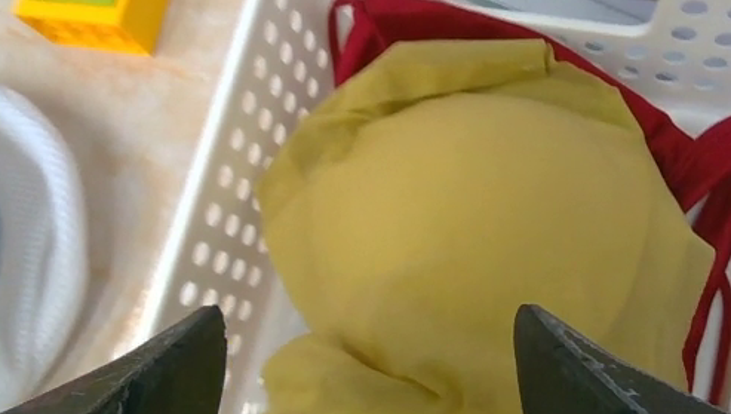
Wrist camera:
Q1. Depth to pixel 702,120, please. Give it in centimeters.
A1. Approximately 26.4 cm

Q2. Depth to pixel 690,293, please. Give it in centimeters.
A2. Approximately 21.0 cm

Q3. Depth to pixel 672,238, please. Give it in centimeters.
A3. Approximately 20.7 cm

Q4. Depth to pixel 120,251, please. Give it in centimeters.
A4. Approximately 32.1 cm

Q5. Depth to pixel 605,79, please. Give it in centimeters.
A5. Approximately 25.0 cm

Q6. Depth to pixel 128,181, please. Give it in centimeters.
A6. Approximately 33.1 cm

